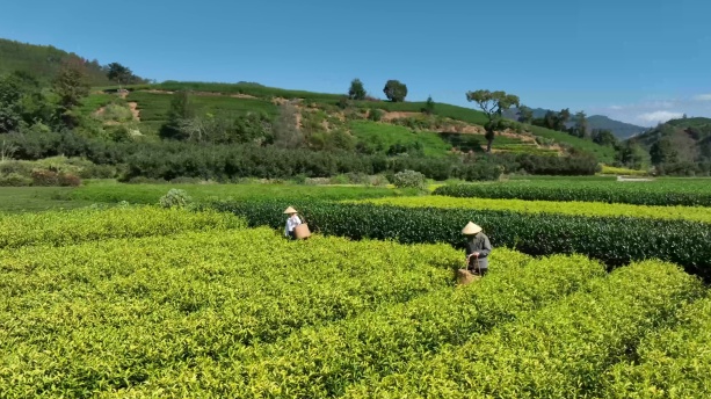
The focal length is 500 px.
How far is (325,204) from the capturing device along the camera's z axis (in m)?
22.1

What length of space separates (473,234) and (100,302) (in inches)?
283

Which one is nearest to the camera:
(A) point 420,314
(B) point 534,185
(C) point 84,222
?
(A) point 420,314

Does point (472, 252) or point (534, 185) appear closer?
point (472, 252)

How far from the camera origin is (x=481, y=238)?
10691mm

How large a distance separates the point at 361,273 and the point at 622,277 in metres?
4.90

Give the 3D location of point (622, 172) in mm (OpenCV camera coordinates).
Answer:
(38603, -3954, 74466)

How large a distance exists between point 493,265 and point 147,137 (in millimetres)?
65347

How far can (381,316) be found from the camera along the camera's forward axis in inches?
270

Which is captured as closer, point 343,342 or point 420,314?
point 343,342

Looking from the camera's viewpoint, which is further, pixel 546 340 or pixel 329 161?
pixel 329 161

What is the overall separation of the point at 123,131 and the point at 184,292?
2459 inches

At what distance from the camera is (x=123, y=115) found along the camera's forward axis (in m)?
77.9

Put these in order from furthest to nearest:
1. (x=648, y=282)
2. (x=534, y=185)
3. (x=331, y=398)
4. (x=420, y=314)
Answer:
(x=534, y=185)
(x=648, y=282)
(x=420, y=314)
(x=331, y=398)

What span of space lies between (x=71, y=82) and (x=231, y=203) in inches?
2601

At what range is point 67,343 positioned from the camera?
586 cm

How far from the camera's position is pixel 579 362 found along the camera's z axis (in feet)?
18.5

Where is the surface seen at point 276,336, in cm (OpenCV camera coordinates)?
(-109, 190, 693)

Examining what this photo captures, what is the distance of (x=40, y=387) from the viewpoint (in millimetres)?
5043

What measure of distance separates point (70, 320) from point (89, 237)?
31.8ft

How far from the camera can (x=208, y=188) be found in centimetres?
3300

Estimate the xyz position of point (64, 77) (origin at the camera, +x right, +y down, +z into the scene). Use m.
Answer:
(-43.98, -18.48, 74.70)

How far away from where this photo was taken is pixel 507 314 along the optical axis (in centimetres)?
785
